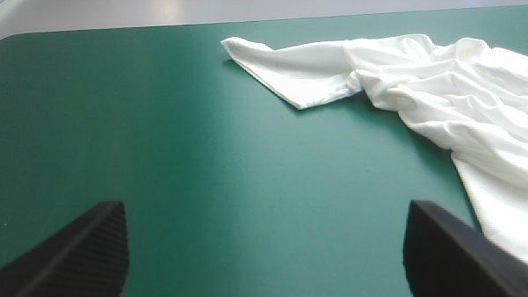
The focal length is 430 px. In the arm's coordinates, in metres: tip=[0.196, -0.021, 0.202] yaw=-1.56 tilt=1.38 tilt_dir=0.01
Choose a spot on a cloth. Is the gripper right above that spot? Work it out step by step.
Cloth: at (475, 97)
Going straight down, the gripper lands: below the image
Offset right in the image: about 0.202 m
Offset up in the image: about 0.275 m
Image right, in the arm's axes = (cos(yaw), sin(yaw)) = (cos(-1.56), sin(-1.56)) = (0.011, -1.000)
Image up, in the arm's axes = (-sin(yaw), cos(yaw)) = (1.000, 0.011)
Move = offset right * image right + offset up * image up = 0.202 * (0.011, -1.000) + 0.275 * (1.000, 0.011) = (0.277, -0.199) m
Goal = tip + move = (0.196, -0.021) + (0.277, -0.199) = (0.473, -0.220) m
Distance to move = sqrt(0.277^2 + (-0.199)^2) = 0.341 m
Lined up (within 0.02 m)? 0.341 >= 0.02, so no
